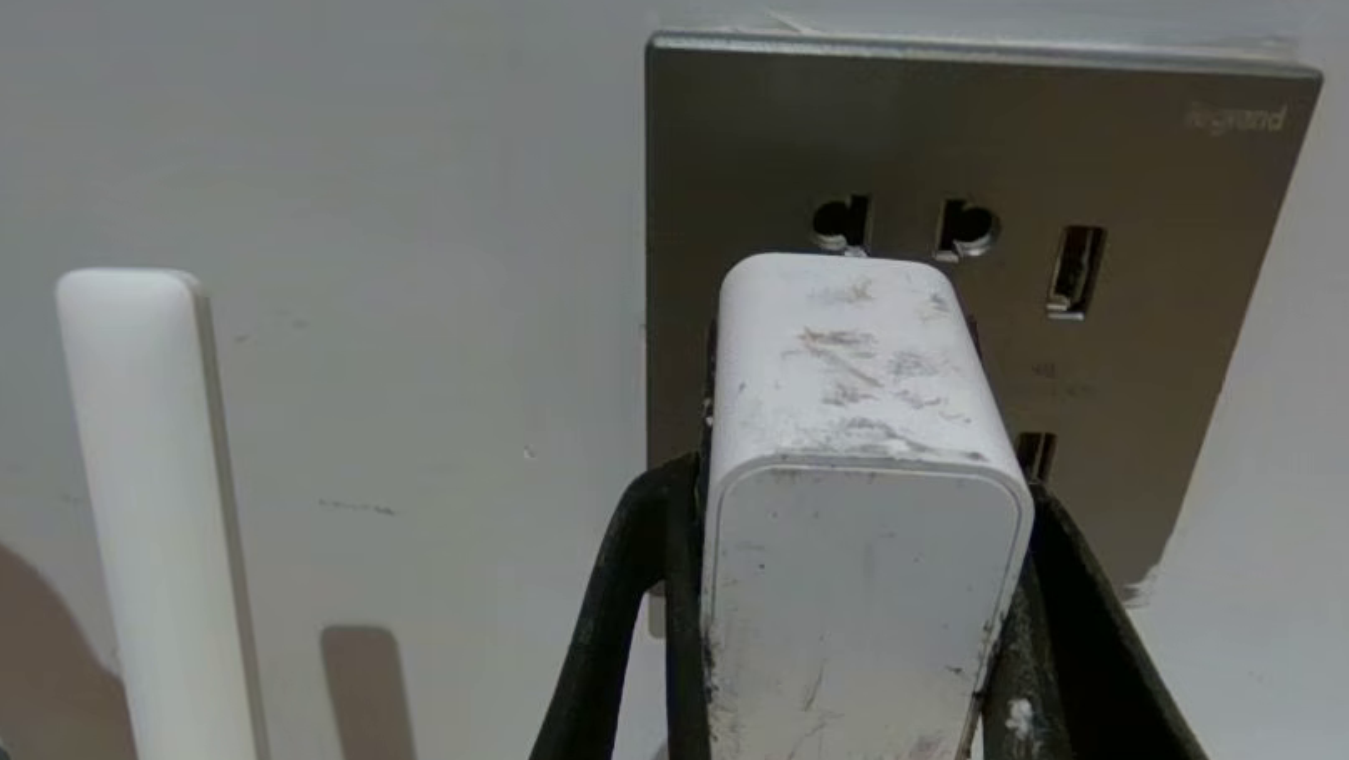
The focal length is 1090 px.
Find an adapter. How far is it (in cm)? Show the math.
Location: (853, 565)
Edge pixels: (702, 560), (1019, 577)
Size in the image = sqrt((1019 - 702)^2 + (577 - 560)^2) = 317 px
True size: about 2.9 cm
Depth = focal length * true size / size in the image = 1090 * 2.9 / 317 = 10.0 cm
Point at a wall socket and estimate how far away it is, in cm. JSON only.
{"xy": [1107, 176], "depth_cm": 15.3}
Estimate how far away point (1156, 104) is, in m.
0.15
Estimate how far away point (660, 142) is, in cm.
14.9
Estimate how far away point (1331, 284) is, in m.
0.18
